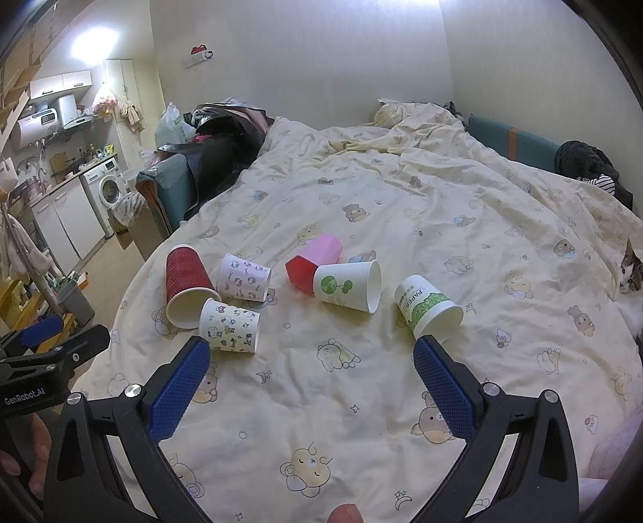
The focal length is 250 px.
Between pixel (387, 175) and pixel (279, 64), how much farther out is the latter? No need to be exact. Don't use digits. -> Seventeen inches
Is pixel (419, 316) or is pixel (170, 128) the farther one from the camera? -> Pixel (170, 128)
distance camera pixel (242, 178)
No need to be exact. Don't use digits. -> Thirty inches
From pixel (279, 64), how far is pixel (152, 351)? No need to be exact. Don't use digits. -> Sixty-seven inches
Pixel (152, 351) closer than 5 inches to the lens? (Y/N) -> N
How far from pixel (387, 175) is pixel (419, 316)? No need to be exact. Don't use digits. -> Twenty-four inches
